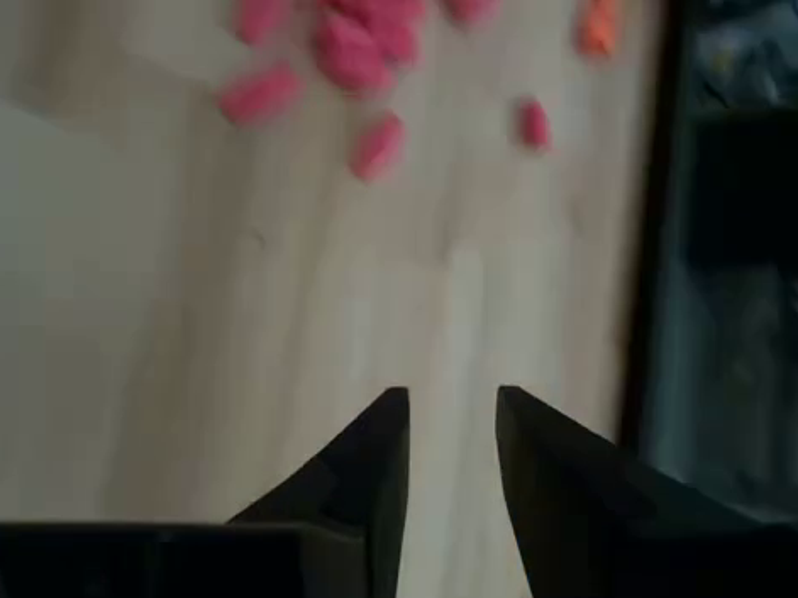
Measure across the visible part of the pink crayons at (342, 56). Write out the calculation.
Real size ≈ 2.3 cm
Edges: (319, 68), (373, 41)
Apparent size = √((373 − 319)² + (68 − 41)²) = 60 px
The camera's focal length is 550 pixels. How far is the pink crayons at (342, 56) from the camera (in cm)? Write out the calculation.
Depth = focal length × real size ÷ apparent size = 550 × 2.3 ÷ 60 = 21.1 cm
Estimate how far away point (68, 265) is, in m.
0.148
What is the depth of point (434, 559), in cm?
23.7
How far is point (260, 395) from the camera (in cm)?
18.4
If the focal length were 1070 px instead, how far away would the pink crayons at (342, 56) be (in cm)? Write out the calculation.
Depth = focal length × real size ÷ apparent size = 1070 × 2.3 ÷ 60 = 41.0 cm
